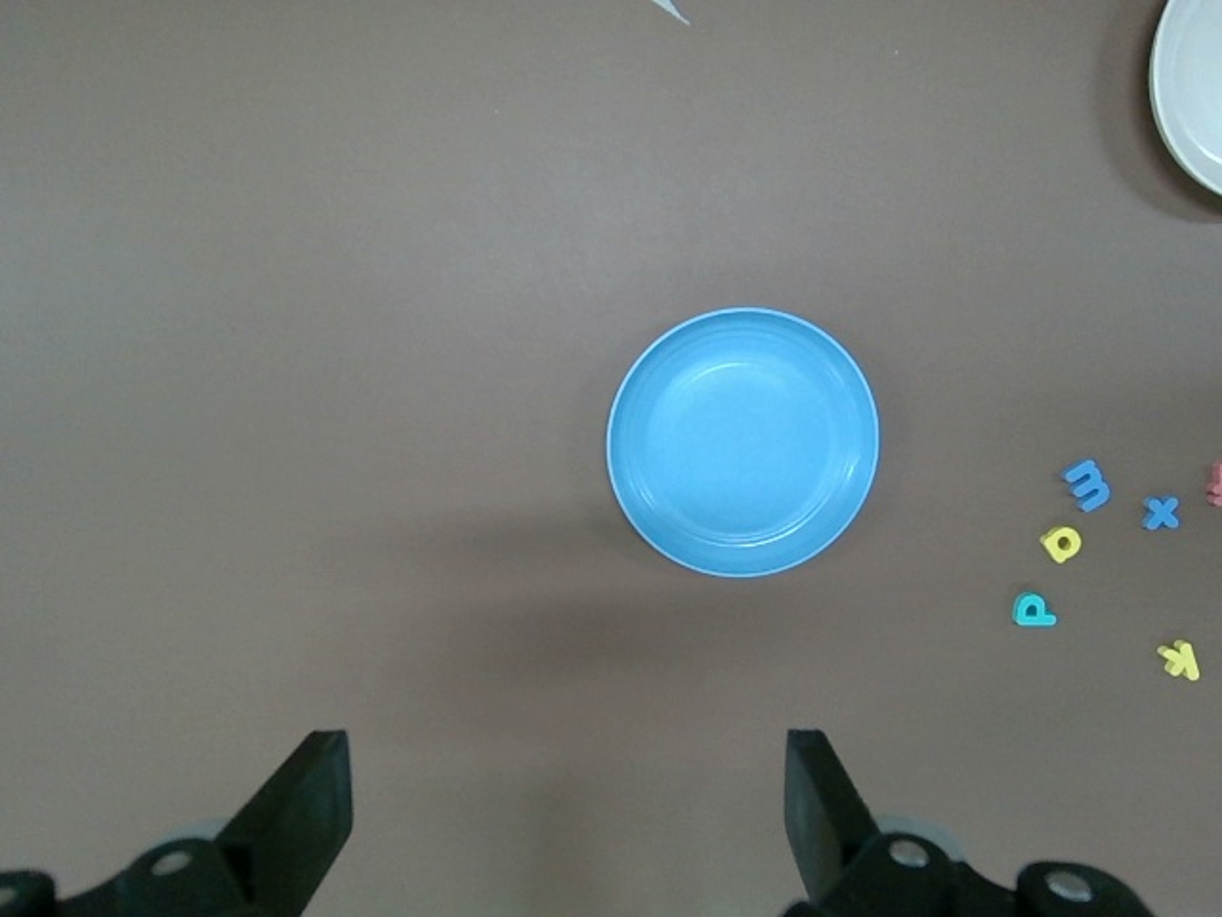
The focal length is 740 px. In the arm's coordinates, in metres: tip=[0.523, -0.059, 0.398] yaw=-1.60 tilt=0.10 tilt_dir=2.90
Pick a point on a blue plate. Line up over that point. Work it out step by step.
Blue plate: at (743, 440)
Spot straight below the gripper: (613, 454)
Offset right in the image ~ 0.096 m
Offset up in the image ~ 0.005 m
Image right, in the arm's axes = (cos(yaw), sin(yaw)) = (cos(-1.60), sin(-1.60)) = (-0.029, -1.000)
Image up, in the arm's axes = (-sin(yaw), cos(yaw)) = (1.000, -0.029)
Move = offset right * image right + offset up * image up = 0.096 * (-0.029, -1.000) + 0.005 * (1.000, -0.029) = (0.002, -0.096) m
Goal = tip + move = (0.523, -0.059) + (0.002, -0.096) = (0.525, -0.155) m
Length of the move = sqrt(0.002**2 + (-0.096)**2) = 0.096 m
Lined up to begin with (within 0.02 m)? 0.096 >= 0.02, so no
